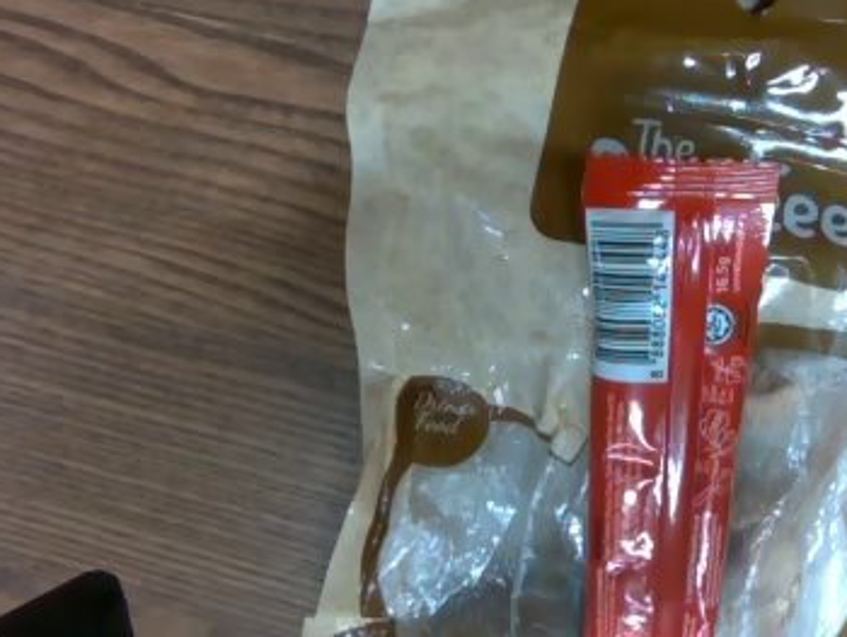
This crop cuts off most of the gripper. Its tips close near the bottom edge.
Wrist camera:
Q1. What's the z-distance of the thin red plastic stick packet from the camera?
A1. 0.139 meters

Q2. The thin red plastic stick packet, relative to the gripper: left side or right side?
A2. right

